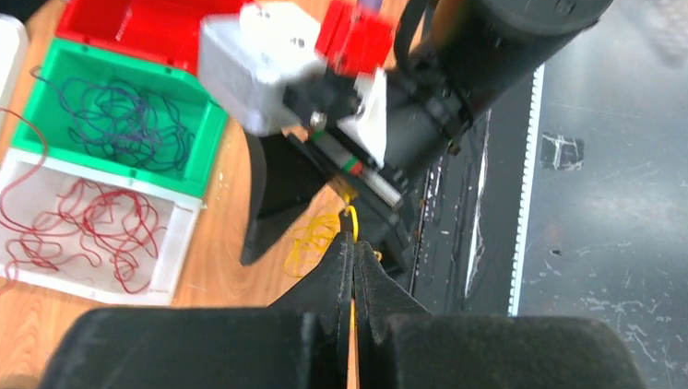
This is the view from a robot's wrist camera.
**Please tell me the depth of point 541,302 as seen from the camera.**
47.2 centimeters.

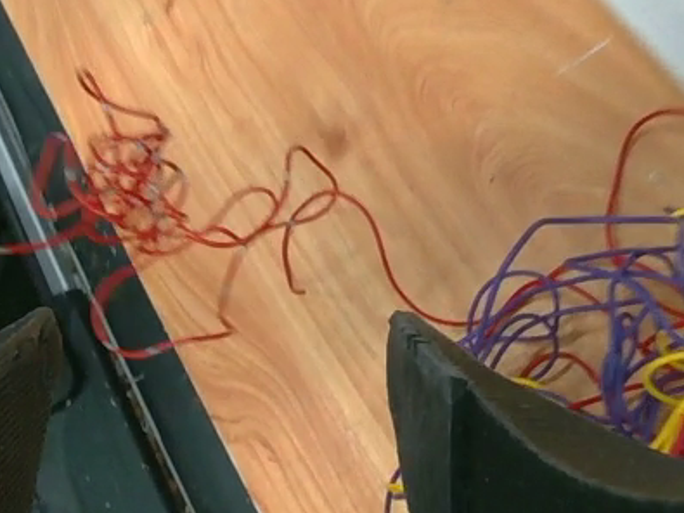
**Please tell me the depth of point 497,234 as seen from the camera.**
29.4 centimeters.

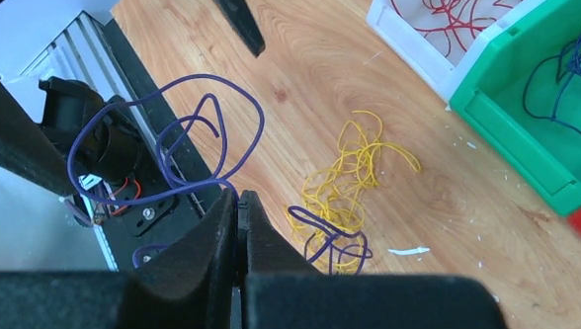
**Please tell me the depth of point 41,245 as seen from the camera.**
54.1 centimeters.

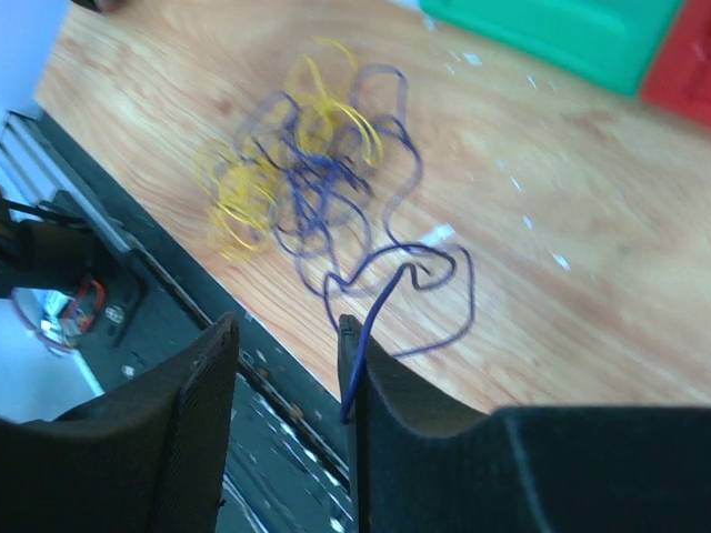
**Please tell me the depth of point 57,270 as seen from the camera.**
39.6 centimeters.

